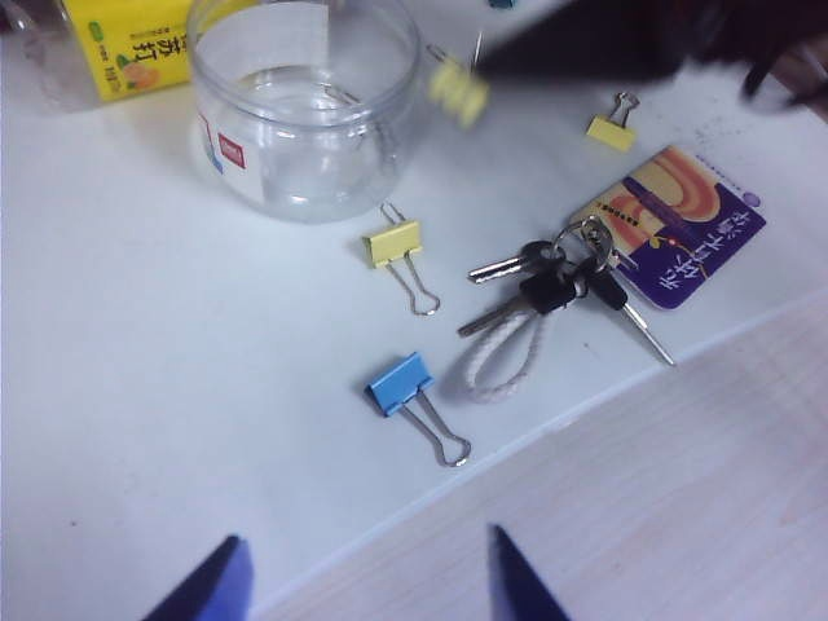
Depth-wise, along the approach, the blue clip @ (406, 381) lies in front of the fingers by 133 mm.
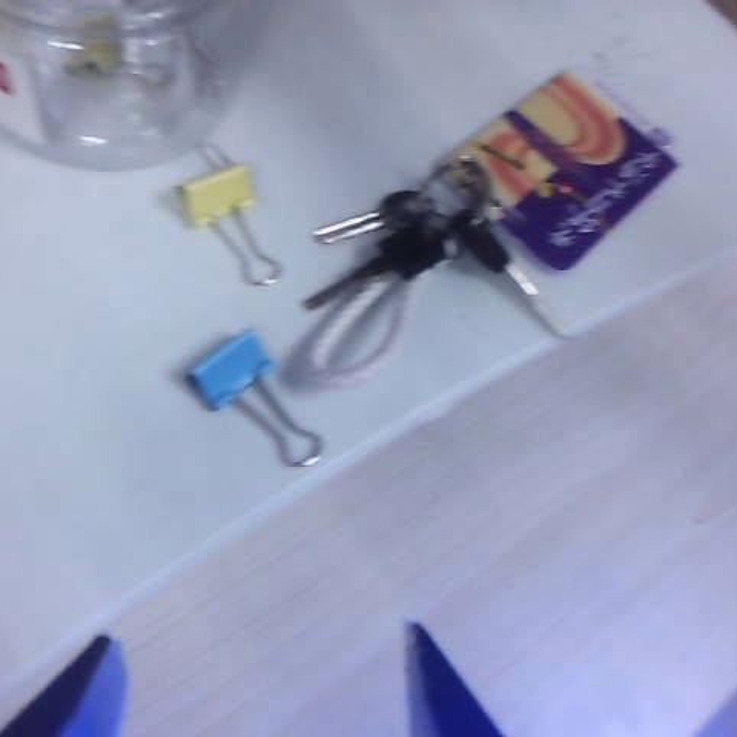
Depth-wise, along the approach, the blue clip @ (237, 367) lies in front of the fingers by 136 mm.
